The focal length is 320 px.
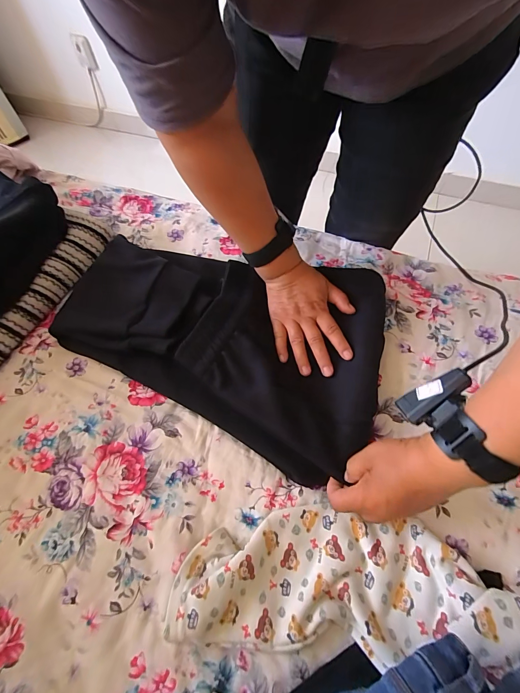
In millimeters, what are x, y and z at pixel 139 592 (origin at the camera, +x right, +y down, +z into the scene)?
(-127, 258, 334)

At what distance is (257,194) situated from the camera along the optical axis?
37.5 cm

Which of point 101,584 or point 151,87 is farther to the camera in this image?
point 101,584

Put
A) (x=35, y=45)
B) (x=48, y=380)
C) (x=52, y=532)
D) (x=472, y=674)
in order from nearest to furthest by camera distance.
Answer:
(x=472, y=674) < (x=52, y=532) < (x=48, y=380) < (x=35, y=45)

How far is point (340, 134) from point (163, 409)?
51.4cm

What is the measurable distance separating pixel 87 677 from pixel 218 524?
0.174 metres

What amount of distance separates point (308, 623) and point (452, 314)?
427 mm

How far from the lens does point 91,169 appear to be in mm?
1868

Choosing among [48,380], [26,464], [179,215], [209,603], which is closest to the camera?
[209,603]

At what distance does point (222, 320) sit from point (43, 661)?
0.397 meters

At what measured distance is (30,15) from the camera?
4.312 ft

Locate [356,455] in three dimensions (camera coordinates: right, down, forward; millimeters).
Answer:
(103, 116, 339)

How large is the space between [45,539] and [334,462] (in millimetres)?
334

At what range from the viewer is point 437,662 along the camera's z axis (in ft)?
0.771

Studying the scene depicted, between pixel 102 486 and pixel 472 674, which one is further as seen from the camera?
pixel 102 486

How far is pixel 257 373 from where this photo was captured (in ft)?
1.315

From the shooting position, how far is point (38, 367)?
1.504 ft

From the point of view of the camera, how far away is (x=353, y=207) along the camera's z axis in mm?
533

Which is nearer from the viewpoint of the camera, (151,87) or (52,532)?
(151,87)

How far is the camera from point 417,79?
0.379m

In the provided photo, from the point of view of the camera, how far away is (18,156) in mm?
626

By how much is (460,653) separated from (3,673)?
41.5 centimetres

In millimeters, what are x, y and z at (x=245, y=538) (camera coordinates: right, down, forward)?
(-16, 213, 355)
